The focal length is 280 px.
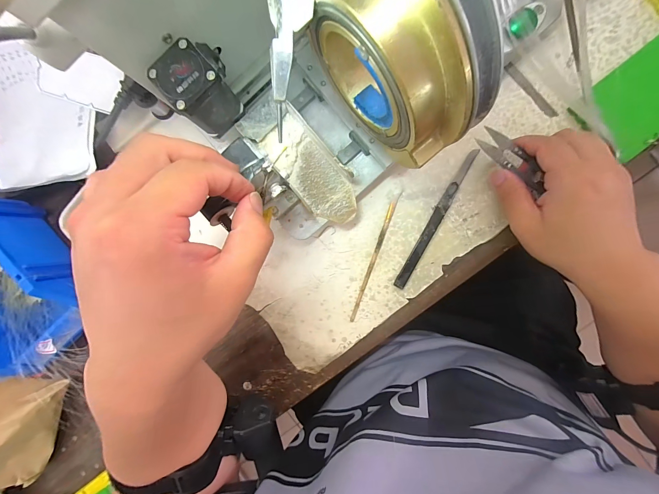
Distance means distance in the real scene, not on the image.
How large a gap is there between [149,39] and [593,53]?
1.357ft

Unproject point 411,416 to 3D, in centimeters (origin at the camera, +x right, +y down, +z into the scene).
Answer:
(7.8, 16.1, 26.4)

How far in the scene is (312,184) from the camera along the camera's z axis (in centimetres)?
28.8

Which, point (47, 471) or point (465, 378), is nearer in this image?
point (465, 378)

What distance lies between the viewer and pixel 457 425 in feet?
0.844

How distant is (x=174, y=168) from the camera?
5.26 inches

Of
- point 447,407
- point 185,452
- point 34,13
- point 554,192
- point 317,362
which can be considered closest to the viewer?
point 34,13

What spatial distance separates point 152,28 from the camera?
0.638ft

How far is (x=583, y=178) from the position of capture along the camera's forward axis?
21.8 cm

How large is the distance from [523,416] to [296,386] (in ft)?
0.744

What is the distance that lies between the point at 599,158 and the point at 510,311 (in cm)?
19.8

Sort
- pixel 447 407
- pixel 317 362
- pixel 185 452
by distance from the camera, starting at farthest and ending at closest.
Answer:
pixel 317 362
pixel 447 407
pixel 185 452

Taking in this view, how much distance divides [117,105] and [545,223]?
41.2 cm

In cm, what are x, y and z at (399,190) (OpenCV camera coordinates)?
(7.6, -6.2, 30.2)

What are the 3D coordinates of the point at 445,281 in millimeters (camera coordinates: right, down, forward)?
(129, 39, 308)

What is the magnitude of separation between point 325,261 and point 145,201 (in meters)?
0.212

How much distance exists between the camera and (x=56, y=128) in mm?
306

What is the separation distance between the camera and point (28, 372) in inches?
11.69

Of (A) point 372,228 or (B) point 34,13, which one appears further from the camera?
(A) point 372,228

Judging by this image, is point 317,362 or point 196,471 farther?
point 317,362

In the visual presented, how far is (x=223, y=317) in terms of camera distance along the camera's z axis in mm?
148

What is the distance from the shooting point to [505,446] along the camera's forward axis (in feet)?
0.785

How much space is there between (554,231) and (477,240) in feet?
0.233
